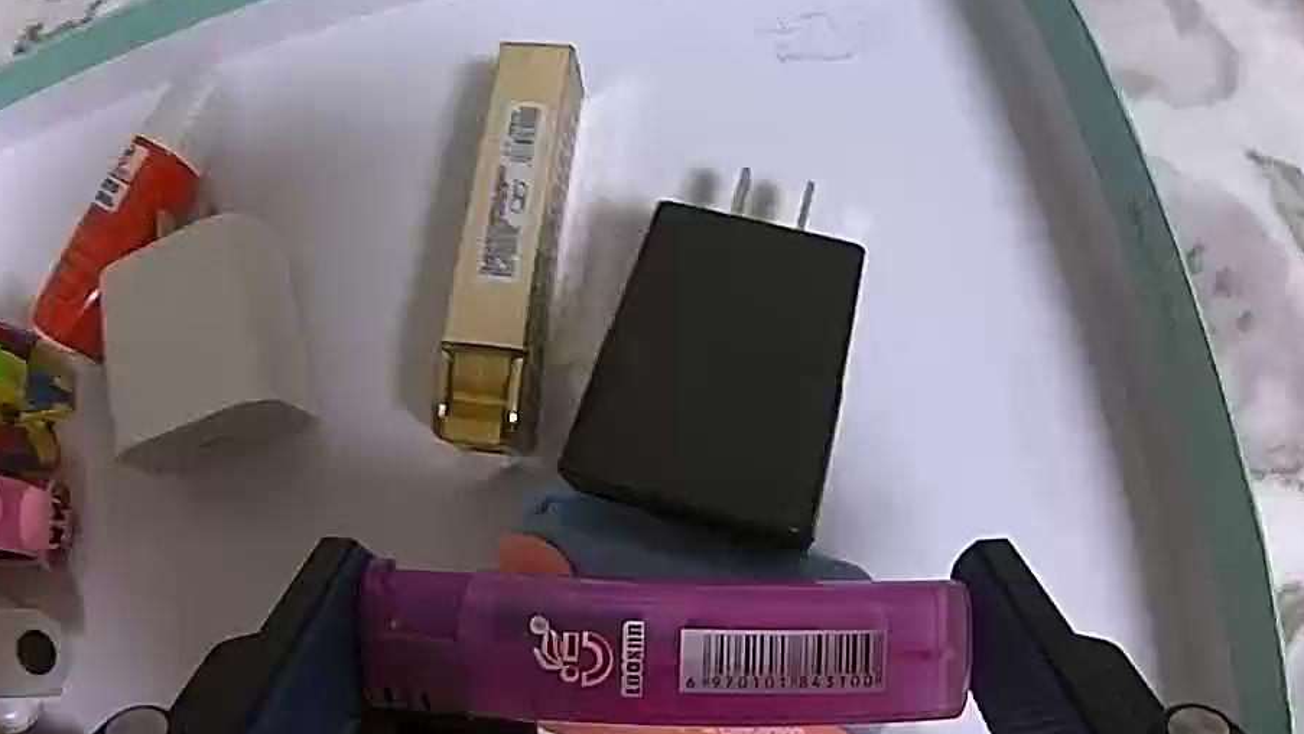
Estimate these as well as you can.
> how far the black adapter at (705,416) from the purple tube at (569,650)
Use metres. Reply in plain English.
The segment joining the black adapter at (705,416) and the purple tube at (569,650) has a length of 0.047 metres.
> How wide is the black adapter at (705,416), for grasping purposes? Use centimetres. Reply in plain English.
To fit around the black adapter at (705,416), the fingers should spread 3.8 centimetres.
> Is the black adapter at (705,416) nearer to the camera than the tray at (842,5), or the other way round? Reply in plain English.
Between the tray at (842,5) and the black adapter at (705,416), the lens is nearest to the black adapter.
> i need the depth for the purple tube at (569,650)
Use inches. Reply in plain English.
From where the picture was taken, the purple tube at (569,650) is about 3.9 inches away.
